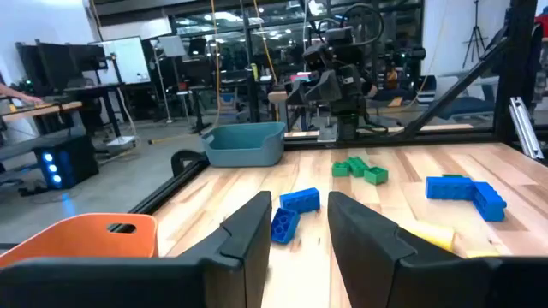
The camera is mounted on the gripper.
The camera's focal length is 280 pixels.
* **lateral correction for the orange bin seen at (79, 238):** left
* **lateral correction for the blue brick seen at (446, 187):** right
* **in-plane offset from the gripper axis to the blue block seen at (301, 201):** 3 cm right, then 17 cm down
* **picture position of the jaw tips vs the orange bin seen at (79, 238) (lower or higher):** higher
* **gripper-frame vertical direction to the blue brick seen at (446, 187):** down
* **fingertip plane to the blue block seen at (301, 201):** 30 cm
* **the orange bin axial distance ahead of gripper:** 20 cm
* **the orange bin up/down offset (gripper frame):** 17 cm down
